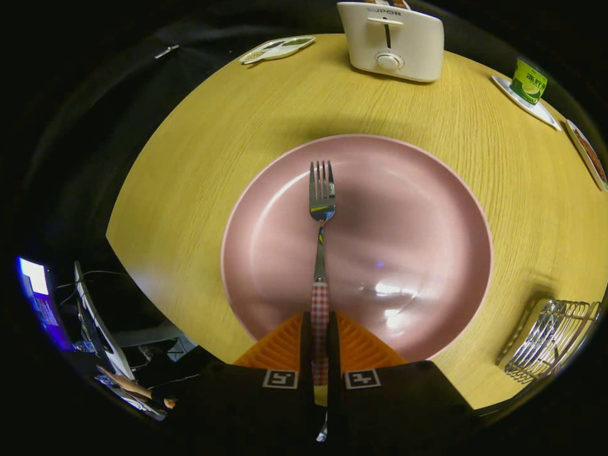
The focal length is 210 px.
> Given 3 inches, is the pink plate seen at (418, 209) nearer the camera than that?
No
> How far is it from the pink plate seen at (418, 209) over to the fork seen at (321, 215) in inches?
3.0
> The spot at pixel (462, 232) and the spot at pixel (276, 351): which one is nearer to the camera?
spot at pixel (276, 351)
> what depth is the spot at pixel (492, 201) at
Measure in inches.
5.0
